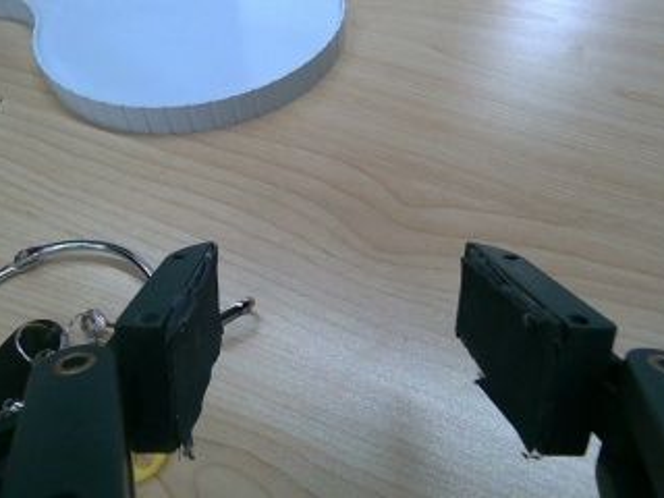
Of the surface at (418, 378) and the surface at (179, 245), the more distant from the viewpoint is the surface at (179, 245).
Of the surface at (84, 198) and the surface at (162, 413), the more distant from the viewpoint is the surface at (84, 198).
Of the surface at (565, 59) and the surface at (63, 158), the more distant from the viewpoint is the surface at (565, 59).
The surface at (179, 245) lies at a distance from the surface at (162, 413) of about 4.4 inches.
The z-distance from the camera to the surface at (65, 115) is 8.3 inches.
